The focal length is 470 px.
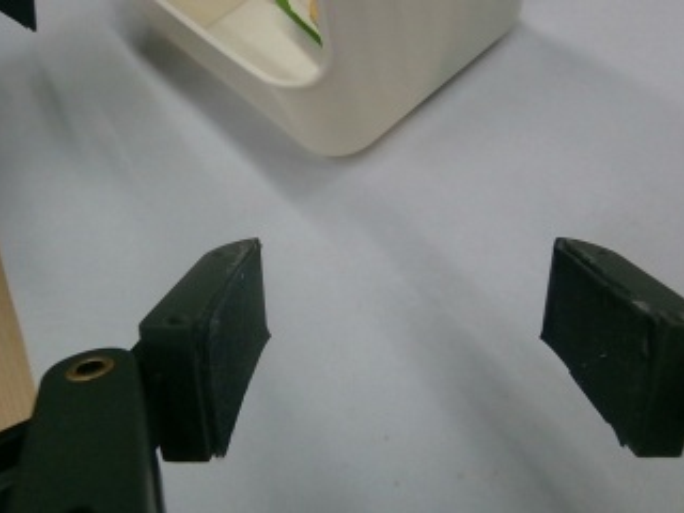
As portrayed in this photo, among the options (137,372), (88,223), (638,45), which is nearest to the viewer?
(137,372)

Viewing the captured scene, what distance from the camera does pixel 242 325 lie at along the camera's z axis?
88 millimetres

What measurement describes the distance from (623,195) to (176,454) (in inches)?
6.45

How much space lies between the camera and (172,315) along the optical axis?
0.236 ft

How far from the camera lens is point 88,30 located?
1.150 ft

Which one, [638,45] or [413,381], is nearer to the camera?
[413,381]

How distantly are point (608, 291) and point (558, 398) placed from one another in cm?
6.8

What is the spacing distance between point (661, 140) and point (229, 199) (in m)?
0.18

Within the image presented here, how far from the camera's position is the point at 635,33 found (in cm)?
20.0

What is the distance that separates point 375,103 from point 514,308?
0.314 ft

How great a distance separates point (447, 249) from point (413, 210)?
0.02 metres

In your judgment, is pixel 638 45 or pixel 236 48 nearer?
pixel 638 45

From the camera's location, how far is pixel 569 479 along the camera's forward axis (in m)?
0.12

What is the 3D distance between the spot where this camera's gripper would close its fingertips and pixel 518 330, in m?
0.06

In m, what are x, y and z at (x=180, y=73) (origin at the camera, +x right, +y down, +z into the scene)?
(-0.096, -0.109, 0.285)

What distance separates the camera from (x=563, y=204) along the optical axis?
16.6cm

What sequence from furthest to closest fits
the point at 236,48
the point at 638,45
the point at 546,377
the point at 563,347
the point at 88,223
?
the point at 236,48
the point at 88,223
the point at 638,45
the point at 546,377
the point at 563,347

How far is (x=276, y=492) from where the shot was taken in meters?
0.14

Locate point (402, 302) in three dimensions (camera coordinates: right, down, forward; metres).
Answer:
(0.022, 0.016, 0.164)

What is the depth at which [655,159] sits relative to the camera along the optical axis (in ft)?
0.54

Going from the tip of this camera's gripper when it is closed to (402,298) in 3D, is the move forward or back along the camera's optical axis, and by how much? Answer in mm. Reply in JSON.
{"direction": "forward", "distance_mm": 54}

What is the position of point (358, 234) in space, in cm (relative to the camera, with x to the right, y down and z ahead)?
(0.7, -0.9, 18.6)

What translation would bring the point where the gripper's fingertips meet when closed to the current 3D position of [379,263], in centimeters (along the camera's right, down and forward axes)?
(-0.4, -0.6, 6.4)

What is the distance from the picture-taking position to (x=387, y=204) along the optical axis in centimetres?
18.9

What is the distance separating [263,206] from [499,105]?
113 millimetres

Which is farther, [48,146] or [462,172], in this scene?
[48,146]

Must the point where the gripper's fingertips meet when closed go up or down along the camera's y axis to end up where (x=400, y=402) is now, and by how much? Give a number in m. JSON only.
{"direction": "down", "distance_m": 0.038}
